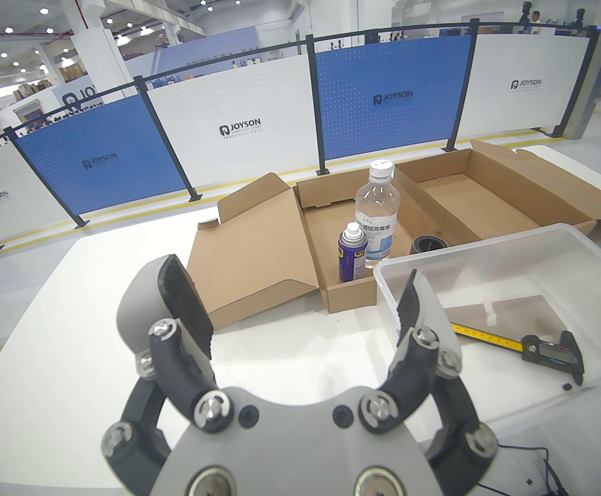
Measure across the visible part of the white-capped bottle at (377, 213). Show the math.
Real size ~ 5.8 cm
Endpoints: (356, 213), (396, 213)
Size in pixels = 396 - 356 = 40 px
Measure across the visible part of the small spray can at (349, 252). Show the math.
Real size ~ 4.0 cm
Endpoints: (338, 252), (365, 252)
Size in pixels = 365 - 338 = 27 px
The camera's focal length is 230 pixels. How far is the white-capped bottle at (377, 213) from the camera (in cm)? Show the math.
Depth = focal length * real size / size in pixels = 230 * 5.8 / 40 = 33.4 cm
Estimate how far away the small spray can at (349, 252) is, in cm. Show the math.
Depth = focal length * real size / size in pixels = 230 * 4.0 / 27 = 34.1 cm
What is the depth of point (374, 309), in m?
0.356
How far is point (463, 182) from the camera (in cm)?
55.6
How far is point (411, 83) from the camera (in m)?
2.007
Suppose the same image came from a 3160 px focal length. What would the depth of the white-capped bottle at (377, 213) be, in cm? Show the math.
Depth = focal length * real size / size in pixels = 3160 * 5.8 / 40 = 458.2 cm
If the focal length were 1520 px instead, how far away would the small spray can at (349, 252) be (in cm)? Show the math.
Depth = focal length * real size / size in pixels = 1520 * 4.0 / 27 = 225.2 cm
